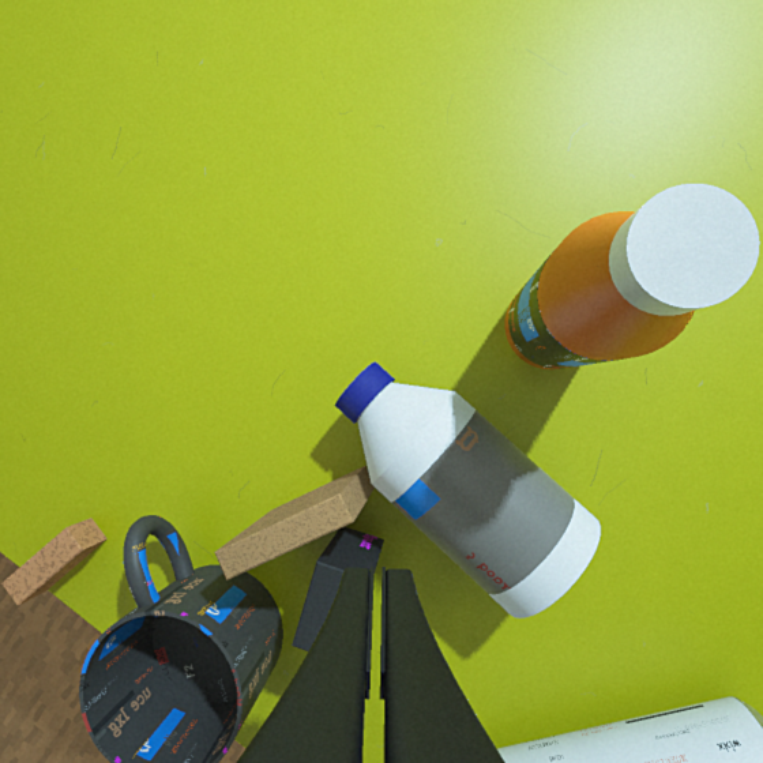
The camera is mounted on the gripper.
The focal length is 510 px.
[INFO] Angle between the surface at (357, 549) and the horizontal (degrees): 90
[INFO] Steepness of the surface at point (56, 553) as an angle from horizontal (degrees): 0
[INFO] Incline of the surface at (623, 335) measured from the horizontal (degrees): 69
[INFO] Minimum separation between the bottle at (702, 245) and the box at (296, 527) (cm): 10.2
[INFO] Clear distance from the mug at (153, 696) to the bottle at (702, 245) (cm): 19.0
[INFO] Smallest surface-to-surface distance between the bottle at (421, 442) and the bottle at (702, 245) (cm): 3.7
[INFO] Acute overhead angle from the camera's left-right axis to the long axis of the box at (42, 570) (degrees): 40
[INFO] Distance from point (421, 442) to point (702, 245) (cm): 12.9
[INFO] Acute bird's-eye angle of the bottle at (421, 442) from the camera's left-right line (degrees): 42
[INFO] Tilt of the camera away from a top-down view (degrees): 6
